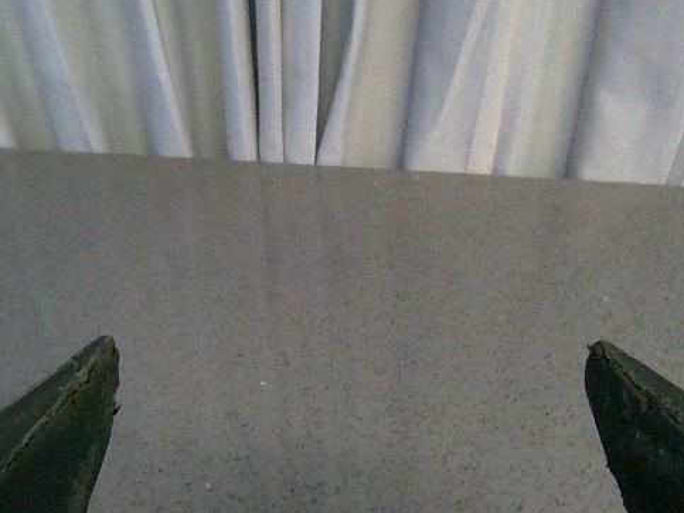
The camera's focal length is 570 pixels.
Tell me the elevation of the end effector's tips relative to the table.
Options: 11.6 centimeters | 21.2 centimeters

21.2 centimeters

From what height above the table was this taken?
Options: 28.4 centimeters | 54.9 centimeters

28.4 centimeters

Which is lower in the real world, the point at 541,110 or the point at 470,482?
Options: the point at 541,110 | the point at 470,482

the point at 470,482

